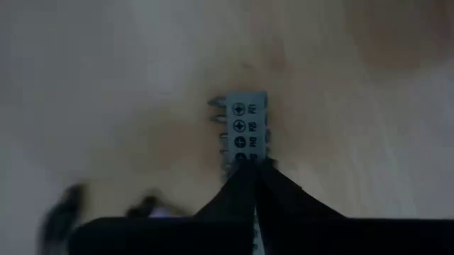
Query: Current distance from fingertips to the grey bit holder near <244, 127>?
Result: About 2.0 cm straight-line.
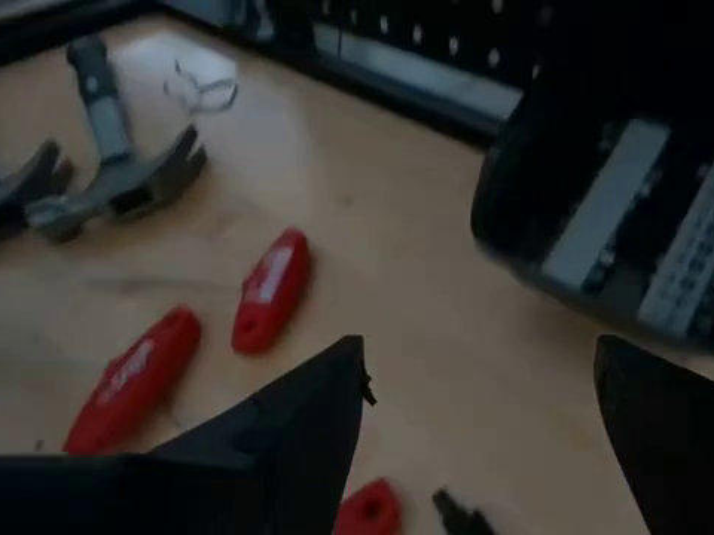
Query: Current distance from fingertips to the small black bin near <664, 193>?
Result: About 12.6 cm straight-line.
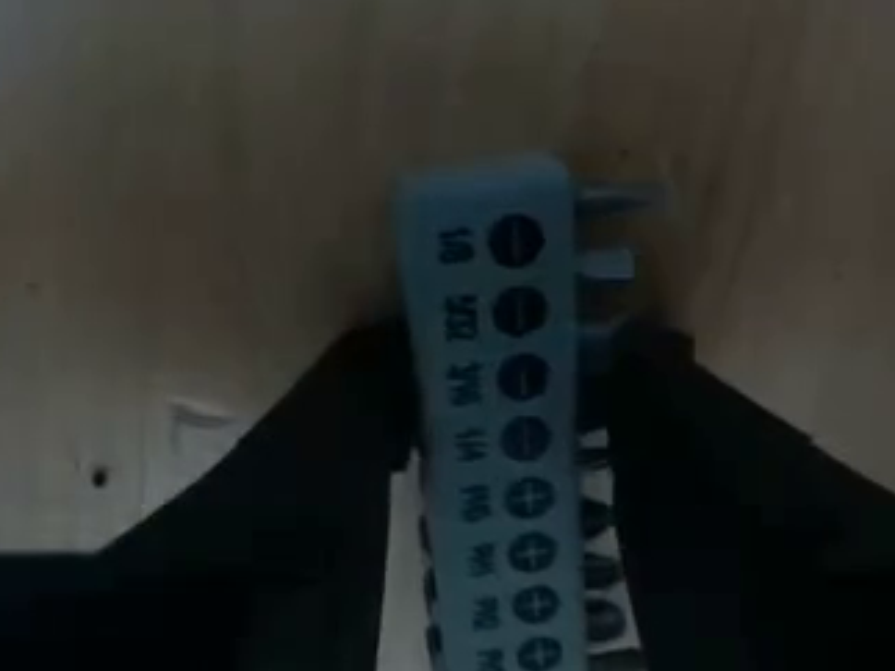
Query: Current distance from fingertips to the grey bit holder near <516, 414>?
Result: About 1.3 cm straight-line.
